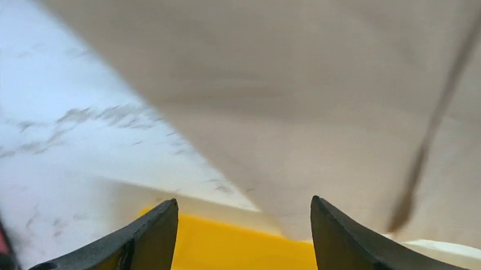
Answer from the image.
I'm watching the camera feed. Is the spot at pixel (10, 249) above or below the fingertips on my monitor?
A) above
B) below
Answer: B) below
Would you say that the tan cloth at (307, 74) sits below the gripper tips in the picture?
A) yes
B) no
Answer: B) no
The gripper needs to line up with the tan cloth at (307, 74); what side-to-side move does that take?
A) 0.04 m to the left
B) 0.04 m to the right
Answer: B) 0.04 m to the right
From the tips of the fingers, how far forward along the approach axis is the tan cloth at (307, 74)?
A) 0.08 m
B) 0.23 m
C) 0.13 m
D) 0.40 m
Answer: A) 0.08 m
